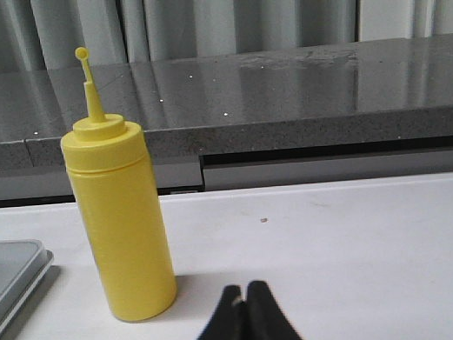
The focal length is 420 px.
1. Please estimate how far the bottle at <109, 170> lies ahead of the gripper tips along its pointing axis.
Around 198 millimeters to go.
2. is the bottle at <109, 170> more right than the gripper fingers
no
